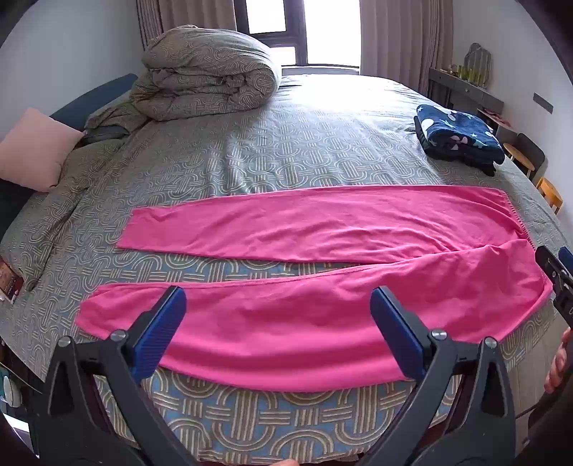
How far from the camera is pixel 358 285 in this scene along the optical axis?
25.2 centimetres

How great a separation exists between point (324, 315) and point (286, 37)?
2.512 meters

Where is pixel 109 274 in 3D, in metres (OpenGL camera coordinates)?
(-0.300, -0.084, -0.308)

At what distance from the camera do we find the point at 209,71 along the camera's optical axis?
674mm

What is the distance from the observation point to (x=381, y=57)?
5.330 ft

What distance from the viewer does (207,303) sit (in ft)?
0.875

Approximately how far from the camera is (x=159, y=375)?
19.7 centimetres

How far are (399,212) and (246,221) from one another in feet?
0.878

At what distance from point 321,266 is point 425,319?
16.1cm

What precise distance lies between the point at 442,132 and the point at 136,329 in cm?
64.2

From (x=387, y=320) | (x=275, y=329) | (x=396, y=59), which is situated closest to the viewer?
(x=387, y=320)

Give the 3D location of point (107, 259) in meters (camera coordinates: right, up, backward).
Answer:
(-0.328, -0.062, -0.335)

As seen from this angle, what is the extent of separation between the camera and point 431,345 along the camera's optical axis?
0.062 meters

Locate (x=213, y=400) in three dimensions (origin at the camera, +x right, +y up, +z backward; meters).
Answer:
(-0.069, -0.190, -0.181)

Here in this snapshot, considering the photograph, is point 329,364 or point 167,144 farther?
point 167,144

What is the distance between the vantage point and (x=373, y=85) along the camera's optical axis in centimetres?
104.4

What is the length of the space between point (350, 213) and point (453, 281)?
0.201m

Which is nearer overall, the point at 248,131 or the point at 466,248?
the point at 466,248

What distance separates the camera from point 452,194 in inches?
14.21

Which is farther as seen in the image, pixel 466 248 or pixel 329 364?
pixel 466 248

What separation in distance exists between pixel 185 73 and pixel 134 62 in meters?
1.266

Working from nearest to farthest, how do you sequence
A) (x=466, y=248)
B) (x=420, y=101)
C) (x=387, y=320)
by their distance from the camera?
(x=387, y=320) < (x=466, y=248) < (x=420, y=101)

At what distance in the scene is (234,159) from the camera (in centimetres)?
51.1
